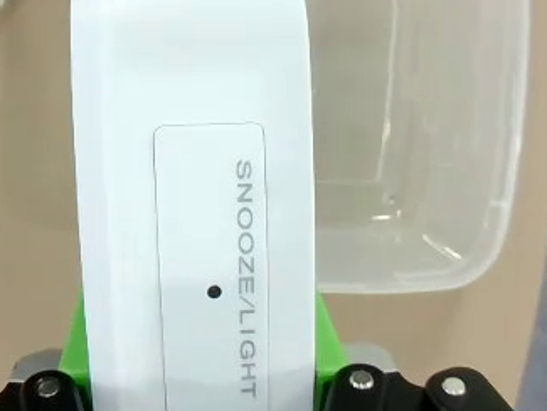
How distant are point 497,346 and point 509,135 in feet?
0.71

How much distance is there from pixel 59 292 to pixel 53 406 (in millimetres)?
337

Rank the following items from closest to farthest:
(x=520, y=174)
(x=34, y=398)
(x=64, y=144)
(x=34, y=398) < (x=64, y=144) < (x=520, y=174)

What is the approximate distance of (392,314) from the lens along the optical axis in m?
0.46

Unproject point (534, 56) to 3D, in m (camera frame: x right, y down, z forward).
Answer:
(0.209, -0.112, 0.448)

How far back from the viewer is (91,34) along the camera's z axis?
99 mm

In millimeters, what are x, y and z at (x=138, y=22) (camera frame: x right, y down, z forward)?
(-23, -31, 100)

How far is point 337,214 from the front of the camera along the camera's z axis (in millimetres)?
438

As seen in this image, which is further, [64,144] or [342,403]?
[64,144]

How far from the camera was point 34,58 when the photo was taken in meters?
0.39

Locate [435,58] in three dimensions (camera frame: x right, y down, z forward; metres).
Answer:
(0.118, -0.102, 0.422)

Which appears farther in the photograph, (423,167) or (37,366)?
(423,167)

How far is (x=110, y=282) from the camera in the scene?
10.5cm

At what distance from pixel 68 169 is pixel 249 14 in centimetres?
32.8

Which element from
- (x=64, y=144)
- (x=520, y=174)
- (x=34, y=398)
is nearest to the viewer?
(x=34, y=398)

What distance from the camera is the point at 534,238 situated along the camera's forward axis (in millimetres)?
475

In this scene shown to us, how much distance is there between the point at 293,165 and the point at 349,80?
328mm

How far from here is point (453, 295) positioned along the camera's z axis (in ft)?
1.54

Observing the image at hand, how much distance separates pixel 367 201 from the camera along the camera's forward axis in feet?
1.44

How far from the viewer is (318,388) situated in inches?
4.62

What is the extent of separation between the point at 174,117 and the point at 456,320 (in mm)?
420

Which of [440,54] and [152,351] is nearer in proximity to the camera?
[152,351]

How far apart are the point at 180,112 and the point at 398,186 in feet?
1.15
